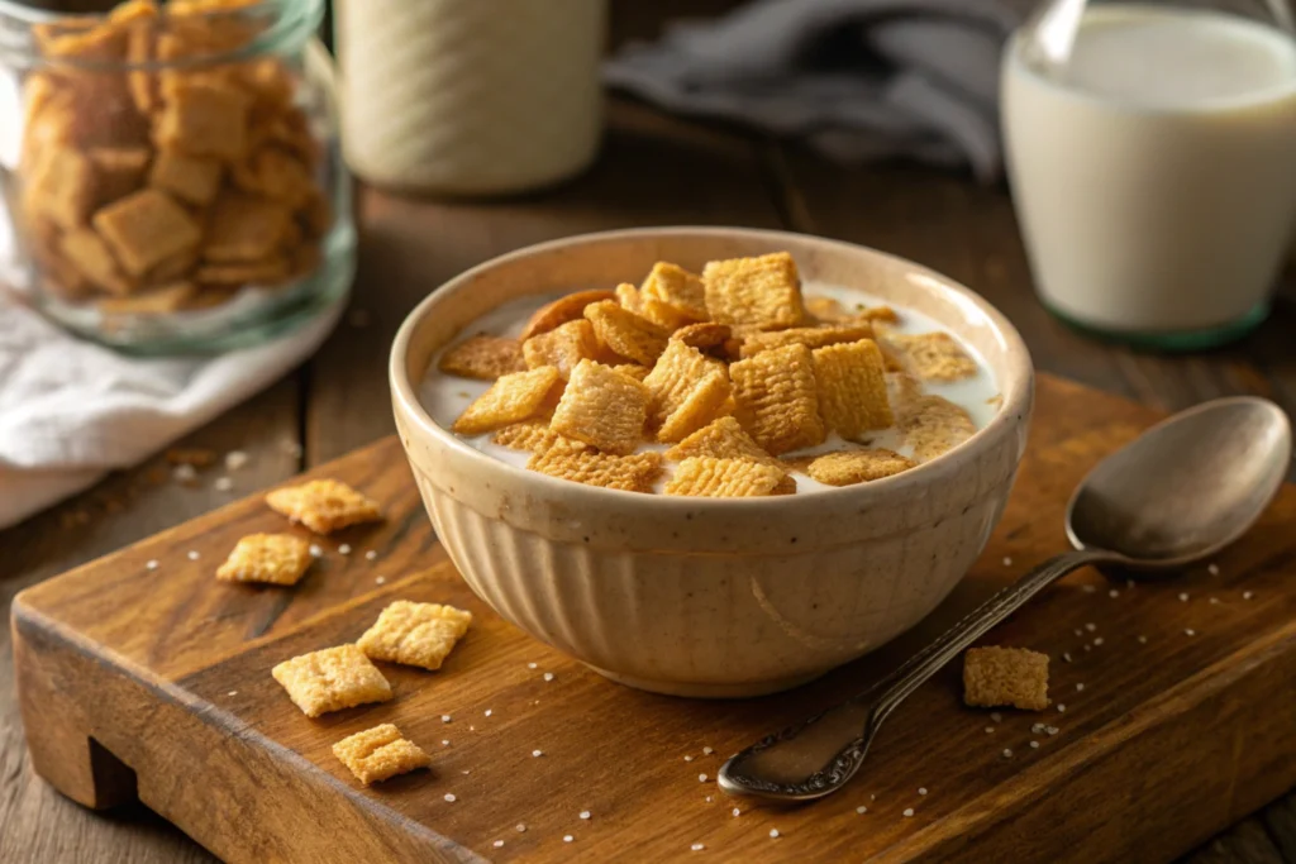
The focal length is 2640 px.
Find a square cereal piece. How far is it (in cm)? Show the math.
Pixel: (599, 468)
Edge pixels: (528, 462), (660, 473)
Size in the image = √((660 − 528)² + (473 − 462)²) = 132 px
True size ≈ 2.7 cm
Depth = focal length × true size ÷ size in the image = 2640 × 2.7 ÷ 132 = 54.0 cm
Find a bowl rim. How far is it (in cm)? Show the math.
Pixel: (684, 505)
Edge pixels: (392, 381), (1030, 401)
Size in the image = √((1030 − 392)² + (401 − 381)²) = 638 px
True size ≈ 13.2 cm
Depth = focal length × true size ÷ size in the image = 2640 × 13.2 ÷ 638 = 54.6 cm
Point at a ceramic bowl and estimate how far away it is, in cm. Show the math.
Pixel: (711, 549)
Edge pixels: (417, 477), (996, 514)
Size in the image = √((996 − 417)² + (514 − 477)²) = 580 px
True size ≈ 12.1 cm
Depth = focal length × true size ÷ size in the image = 2640 × 12.1 ÷ 580 = 55.1 cm
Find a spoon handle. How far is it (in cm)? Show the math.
Pixel: (859, 716)
Edge pixels: (743, 795), (1109, 553)
Size in the image = √((1109 − 743)² + (795 − 553)²) = 439 px
True size ≈ 9.2 cm
Depth = focal length × true size ÷ size in the image = 2640 × 9.2 ÷ 439 = 55.3 cm
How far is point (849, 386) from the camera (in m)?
0.568
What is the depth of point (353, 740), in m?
0.551
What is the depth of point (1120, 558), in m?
0.624
